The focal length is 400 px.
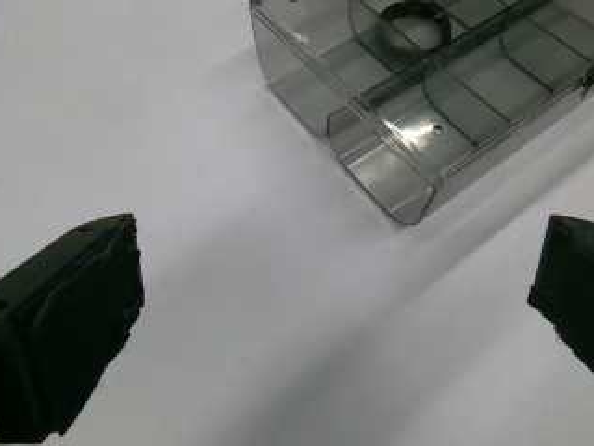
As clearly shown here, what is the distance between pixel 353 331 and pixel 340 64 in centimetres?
14.8

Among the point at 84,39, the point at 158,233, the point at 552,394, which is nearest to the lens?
the point at 552,394

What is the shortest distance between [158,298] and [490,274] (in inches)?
5.68

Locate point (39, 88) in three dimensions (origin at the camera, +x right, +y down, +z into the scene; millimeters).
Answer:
(-144, -76, 229)

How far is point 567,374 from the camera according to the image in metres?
0.154

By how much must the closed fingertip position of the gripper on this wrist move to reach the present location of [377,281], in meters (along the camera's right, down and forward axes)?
(0.022, 0.018, 0.060)

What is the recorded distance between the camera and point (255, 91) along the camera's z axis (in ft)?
0.728

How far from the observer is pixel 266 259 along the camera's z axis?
180 mm

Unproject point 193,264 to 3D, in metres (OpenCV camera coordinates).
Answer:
(-0.046, 0.019, 0.180)

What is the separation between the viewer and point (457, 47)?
0.677ft

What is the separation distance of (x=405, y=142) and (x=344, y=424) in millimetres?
108

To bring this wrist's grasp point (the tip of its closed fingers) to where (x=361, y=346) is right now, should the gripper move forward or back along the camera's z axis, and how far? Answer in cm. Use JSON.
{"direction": "forward", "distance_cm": 4.9}

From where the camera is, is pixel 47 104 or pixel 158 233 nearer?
pixel 158 233

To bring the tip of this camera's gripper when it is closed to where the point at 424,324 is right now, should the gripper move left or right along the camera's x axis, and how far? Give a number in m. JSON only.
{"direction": "right", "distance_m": 0.040}

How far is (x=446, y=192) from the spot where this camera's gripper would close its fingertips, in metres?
0.067

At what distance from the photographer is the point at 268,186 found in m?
0.196

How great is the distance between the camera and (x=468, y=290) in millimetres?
170

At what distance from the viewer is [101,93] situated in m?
0.226

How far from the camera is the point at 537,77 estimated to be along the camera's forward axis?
0.218 m

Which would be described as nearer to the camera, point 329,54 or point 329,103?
point 329,103

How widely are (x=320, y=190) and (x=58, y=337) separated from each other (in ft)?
0.466

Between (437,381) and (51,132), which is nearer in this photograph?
(437,381)

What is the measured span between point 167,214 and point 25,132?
0.097 meters

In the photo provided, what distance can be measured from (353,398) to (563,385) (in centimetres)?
8.2

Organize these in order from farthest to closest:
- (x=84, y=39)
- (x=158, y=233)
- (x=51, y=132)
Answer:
(x=84, y=39) → (x=51, y=132) → (x=158, y=233)

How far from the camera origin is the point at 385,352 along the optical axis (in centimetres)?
16.1

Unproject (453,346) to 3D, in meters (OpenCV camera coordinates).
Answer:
(0.064, 0.050, 0.161)
